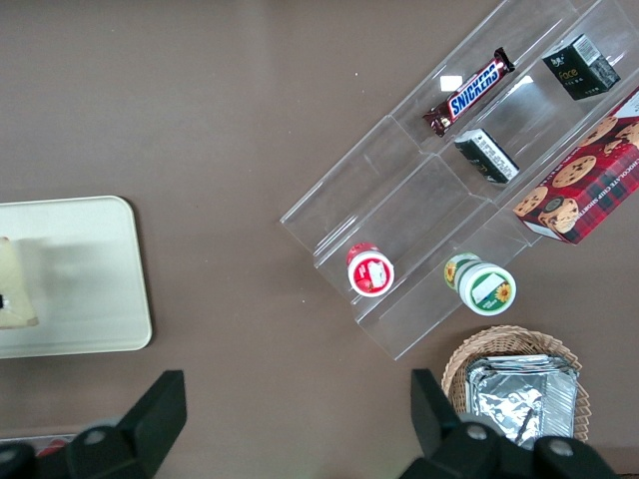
closer to camera: point x=420, y=437 or point x=282, y=408?
point x=420, y=437
Range to point x=504, y=218?
21.7 in
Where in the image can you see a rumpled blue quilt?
not in this picture
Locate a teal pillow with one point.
teal pillow not visible
